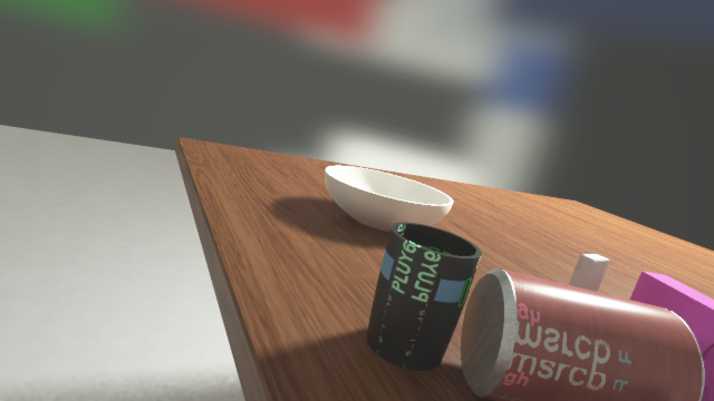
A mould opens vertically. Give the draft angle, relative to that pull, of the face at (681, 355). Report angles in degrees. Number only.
41
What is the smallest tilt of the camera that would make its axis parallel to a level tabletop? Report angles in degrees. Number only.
13
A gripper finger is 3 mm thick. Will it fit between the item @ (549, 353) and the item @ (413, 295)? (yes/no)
Yes
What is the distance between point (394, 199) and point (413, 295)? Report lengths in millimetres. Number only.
232
